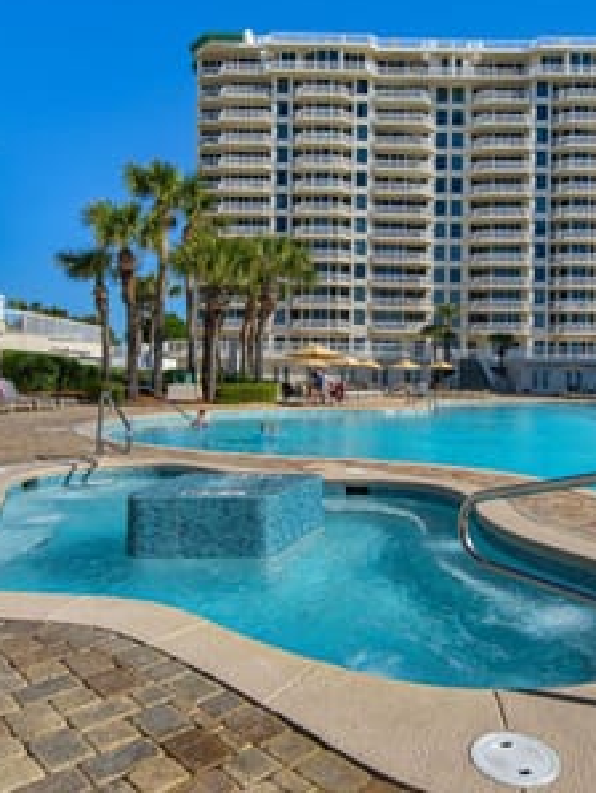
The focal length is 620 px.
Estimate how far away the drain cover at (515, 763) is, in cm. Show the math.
Endpoints: (468, 749), (561, 769)
True span: about 34.6 cm
Span in pixels = sqrt((561 - 468)^2 + (769 - 749)^2) = 95 px
Depth = focal length * true span / span in pixels = 620 * 34.6 / 95 = 225.8 cm
